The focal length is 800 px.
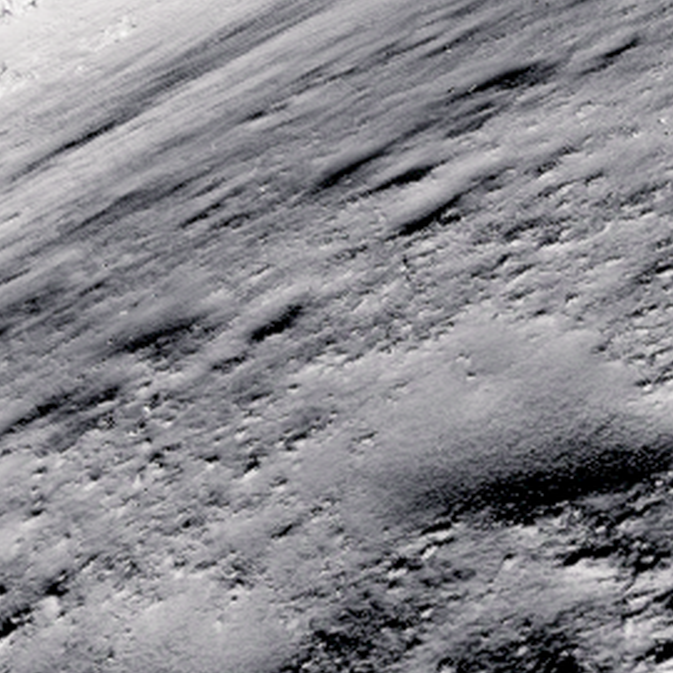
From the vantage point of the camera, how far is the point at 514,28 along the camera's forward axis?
9.49 m

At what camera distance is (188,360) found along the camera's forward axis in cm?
559

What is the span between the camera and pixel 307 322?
5.16 m

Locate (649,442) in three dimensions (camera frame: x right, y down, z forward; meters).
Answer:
(1.15, 0.38, 2.81)

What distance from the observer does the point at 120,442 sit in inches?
197

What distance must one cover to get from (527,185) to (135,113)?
853 inches

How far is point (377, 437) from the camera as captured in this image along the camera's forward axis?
12.1 feet

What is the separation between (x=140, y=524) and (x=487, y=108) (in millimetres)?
4908

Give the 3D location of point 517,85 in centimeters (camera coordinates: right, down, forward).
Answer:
(171, -235, 731)

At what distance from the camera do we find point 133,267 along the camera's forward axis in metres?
8.69

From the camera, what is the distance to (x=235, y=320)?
19.0ft

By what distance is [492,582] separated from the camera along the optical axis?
2638 mm

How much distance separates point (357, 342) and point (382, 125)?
449 cm

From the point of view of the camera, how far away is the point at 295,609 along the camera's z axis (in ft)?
9.84

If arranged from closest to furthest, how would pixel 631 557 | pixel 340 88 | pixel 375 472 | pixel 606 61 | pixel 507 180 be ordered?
pixel 631 557 < pixel 375 472 < pixel 507 180 < pixel 606 61 < pixel 340 88

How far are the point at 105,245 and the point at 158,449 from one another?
625 cm

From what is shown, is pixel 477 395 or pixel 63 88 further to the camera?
pixel 63 88

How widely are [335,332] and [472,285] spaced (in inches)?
35.3

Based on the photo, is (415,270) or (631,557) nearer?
(631,557)

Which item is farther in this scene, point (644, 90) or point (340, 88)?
point (340, 88)

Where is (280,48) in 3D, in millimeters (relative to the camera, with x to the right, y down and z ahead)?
(-1301, -7137, 19896)

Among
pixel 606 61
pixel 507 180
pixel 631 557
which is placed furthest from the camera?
pixel 606 61

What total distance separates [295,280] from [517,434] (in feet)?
9.73
